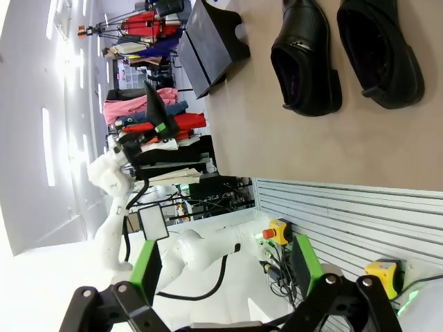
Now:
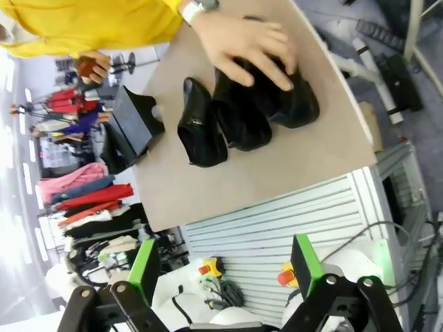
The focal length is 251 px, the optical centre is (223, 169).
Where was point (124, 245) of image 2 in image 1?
[188, 177]
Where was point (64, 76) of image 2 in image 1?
[143, 2]
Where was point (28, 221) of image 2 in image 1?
[95, 140]
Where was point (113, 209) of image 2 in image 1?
[182, 139]
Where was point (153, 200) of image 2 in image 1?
[225, 142]
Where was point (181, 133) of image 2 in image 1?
[275, 59]
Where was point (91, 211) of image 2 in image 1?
[157, 139]
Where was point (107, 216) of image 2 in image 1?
[174, 146]
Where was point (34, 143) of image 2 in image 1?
[109, 65]
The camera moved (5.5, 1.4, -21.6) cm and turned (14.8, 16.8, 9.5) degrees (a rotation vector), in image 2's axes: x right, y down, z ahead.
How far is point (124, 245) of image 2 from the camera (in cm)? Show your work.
Same point in image 1: (188, 177)
Lens distortion: too large to triangulate
Depth by eye ≈ 215.7 cm
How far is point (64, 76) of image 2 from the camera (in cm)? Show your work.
Same point in image 1: (143, 2)
Lens distortion: too large to triangulate
Depth by eye ≈ 623.8 cm
